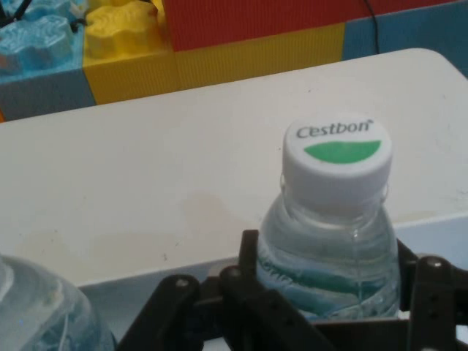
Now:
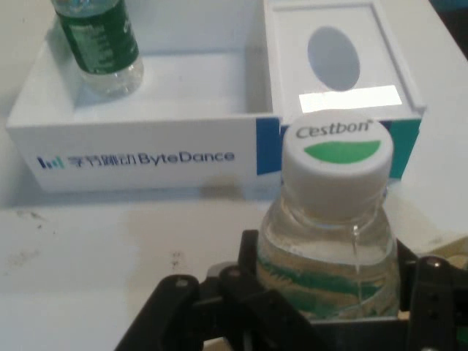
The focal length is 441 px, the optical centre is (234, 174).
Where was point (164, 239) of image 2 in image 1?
out of view
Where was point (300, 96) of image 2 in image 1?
out of view
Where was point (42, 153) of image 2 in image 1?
out of view
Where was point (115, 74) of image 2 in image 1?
out of view
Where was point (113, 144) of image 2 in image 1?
out of view
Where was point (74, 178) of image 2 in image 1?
out of view
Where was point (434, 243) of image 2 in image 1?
out of view
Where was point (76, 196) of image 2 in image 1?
out of view
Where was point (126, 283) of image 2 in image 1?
out of view
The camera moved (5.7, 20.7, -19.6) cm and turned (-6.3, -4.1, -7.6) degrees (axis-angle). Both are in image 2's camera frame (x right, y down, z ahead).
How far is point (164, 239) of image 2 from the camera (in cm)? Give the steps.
In image 1: out of view, so can't triangulate
Depth ≈ 34.4 cm
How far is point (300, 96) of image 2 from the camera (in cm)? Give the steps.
In image 1: out of view, so can't triangulate
Depth ≈ 33.5 cm
